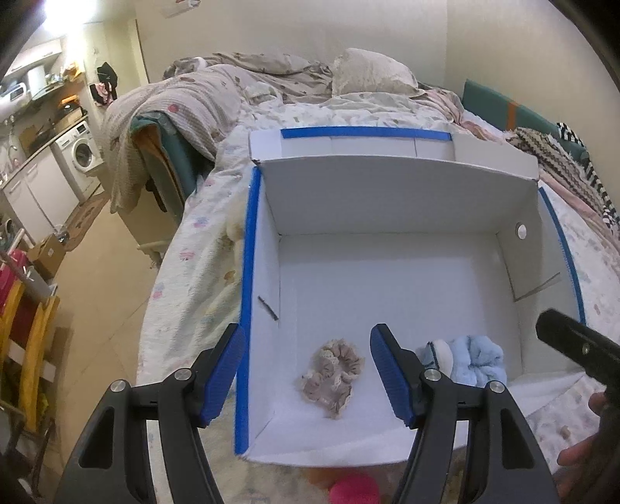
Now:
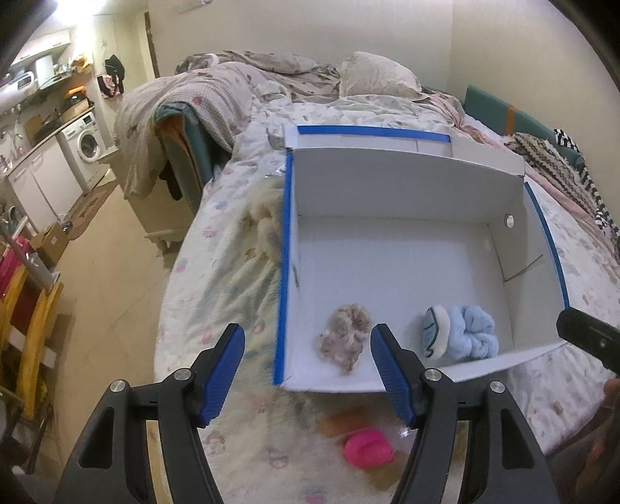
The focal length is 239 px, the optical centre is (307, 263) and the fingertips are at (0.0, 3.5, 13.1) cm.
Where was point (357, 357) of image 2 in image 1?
[345, 400]
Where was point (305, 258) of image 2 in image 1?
[286, 284]
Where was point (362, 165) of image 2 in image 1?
[348, 175]
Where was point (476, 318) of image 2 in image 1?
[483, 351]
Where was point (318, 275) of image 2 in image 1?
[302, 304]
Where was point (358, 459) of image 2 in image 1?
out of view
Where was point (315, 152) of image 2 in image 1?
[288, 163]
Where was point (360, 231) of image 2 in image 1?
[351, 250]
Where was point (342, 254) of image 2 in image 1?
[329, 278]
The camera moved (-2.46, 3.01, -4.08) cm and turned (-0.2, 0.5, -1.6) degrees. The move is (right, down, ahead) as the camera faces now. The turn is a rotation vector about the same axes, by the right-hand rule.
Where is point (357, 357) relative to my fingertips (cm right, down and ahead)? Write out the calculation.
Same point in image 1: (345, 400)
Lens distortion: too large to triangulate
Estimated depth ≈ 24.6 cm
Right of the camera ≈ 5.6 cm
Down from the camera ≈ 10.3 cm
Offset = (right, down, depth) - fingertips = (5.6, 10.3, 24.6) - (0.0, 3.5, 13.1) = (5.6, 6.8, 11.5) cm
Between the fingers? no
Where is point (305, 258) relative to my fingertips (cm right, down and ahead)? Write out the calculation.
Same point in image 1: (286, 284)
Lens distortion: small
With the camera's turn undone = (286, 284) rotated by (0.2, -0.5, 1.6) degrees = (283, 283)
Shift in y = 283 - 258 = 25 px
Pixels from centre = 283 - 263 = 20 px
Depth = (focal length × move down - pixels from centre × move ahead) / shift = (239 × 3.01 - 20 × (-4.08)) / 25 = (719.39 - (-81.6)) / 25 = 800.99 / 25 = 32.0 cm
Right of the camera = (x - centre x) × depth / focal length = (305 - 307) × 32.0 / 239 = -0.3 cm
Down from the camera = (y - centre y) × depth / focal length = (258 - 263) × 32.0 / 239 = -0.7 cm
Offset = (right, down, depth) - fingertips = (-0.3, -0.7, 32.0) - (0.0, 3.5, 13.1) = (-0.3, -4.2, 18.9) cm
Between the fingers? no
